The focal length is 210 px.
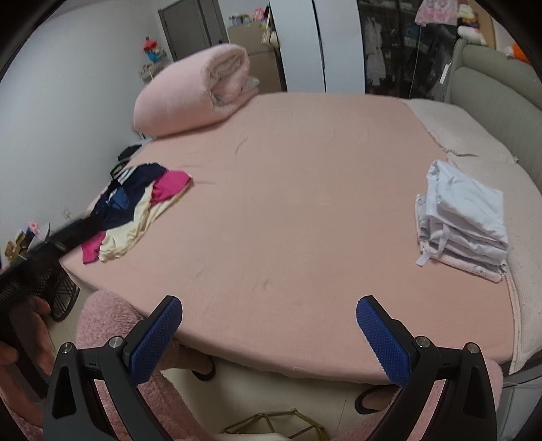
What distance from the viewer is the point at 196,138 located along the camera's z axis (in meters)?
0.87

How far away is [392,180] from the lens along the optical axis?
18.72 inches

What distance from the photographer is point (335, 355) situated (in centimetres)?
26.9

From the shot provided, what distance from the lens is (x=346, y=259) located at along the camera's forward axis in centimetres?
36.9

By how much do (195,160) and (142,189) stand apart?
24.7 cm

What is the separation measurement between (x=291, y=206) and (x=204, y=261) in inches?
9.06

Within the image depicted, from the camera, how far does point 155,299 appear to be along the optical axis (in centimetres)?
38.0

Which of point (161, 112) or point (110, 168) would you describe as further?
point (110, 168)

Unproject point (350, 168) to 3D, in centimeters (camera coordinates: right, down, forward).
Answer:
(22.1, -18.2, 53.2)

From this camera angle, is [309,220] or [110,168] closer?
[309,220]

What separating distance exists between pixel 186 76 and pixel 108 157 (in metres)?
1.52

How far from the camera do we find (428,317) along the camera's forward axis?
0.26 meters

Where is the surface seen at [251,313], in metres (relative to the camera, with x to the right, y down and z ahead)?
(-0.034, 0.136, 0.337)

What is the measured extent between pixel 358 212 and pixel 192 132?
93.6 centimetres

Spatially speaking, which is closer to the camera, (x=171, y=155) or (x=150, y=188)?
(x=150, y=188)

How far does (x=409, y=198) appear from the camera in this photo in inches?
16.84

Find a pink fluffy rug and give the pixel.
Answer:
[111,325]

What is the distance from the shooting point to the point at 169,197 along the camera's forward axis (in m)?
0.57
